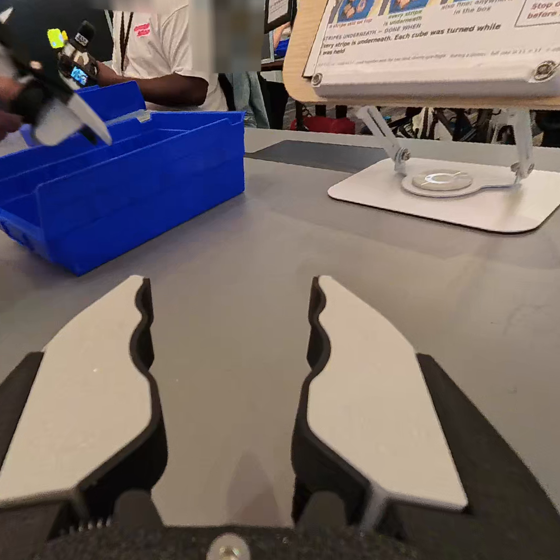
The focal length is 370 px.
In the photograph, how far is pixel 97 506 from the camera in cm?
5.8

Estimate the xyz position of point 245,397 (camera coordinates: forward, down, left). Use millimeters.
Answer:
(223, 75, 24)

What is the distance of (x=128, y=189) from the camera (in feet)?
1.236

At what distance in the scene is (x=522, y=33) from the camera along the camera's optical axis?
30.1 cm

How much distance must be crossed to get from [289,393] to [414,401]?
153 millimetres

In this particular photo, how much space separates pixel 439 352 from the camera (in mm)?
247

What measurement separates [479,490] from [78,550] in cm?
6.3

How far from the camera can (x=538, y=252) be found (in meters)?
0.338

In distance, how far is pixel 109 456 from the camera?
6.0 cm

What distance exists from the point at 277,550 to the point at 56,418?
4.9cm

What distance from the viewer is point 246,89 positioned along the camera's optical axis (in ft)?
4.531

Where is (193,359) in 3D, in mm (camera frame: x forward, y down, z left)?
(254, 59, 66)

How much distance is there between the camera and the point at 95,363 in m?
0.080

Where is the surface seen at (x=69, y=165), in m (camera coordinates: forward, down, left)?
(0.506, -0.163, 0.310)

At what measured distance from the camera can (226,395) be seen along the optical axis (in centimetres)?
22.5
